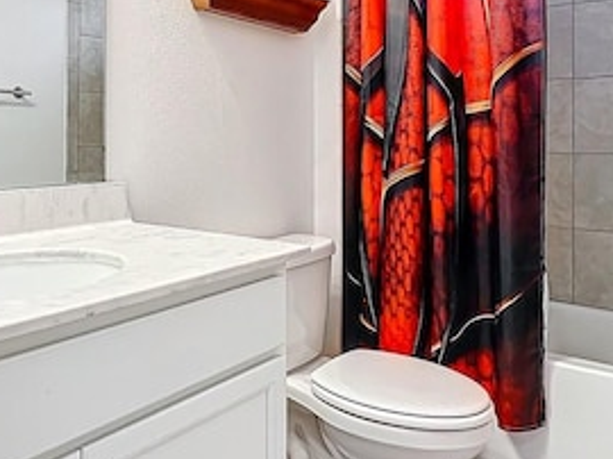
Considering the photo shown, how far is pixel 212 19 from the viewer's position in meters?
1.61

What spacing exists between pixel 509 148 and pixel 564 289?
3.22ft

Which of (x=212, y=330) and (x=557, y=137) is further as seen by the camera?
(x=557, y=137)

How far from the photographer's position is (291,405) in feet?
5.90

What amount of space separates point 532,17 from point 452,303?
83cm

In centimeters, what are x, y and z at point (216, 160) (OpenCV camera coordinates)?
(-25, -20, 168)

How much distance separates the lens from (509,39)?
1616mm

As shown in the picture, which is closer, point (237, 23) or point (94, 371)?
point (94, 371)

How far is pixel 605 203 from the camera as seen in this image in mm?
2302

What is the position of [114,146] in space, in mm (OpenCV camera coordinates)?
(-450, -202, 1399)

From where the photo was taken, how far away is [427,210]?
1.86m

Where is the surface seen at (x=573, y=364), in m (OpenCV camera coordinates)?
(0.74, 0.36, 1.77)

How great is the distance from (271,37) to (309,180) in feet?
1.67

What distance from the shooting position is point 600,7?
7.25 ft

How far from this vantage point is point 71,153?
4.31 ft

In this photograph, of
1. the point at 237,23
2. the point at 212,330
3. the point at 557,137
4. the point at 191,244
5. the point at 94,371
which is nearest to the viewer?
the point at 94,371

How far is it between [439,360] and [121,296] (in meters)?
1.26

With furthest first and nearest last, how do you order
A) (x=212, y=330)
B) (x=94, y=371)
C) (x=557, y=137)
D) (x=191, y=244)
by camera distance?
1. (x=557, y=137)
2. (x=191, y=244)
3. (x=212, y=330)
4. (x=94, y=371)

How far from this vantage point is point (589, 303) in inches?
93.3

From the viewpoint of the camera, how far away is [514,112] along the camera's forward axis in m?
1.64

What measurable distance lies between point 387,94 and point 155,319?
1244 mm

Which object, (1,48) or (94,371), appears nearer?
(94,371)

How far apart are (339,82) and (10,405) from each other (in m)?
1.54
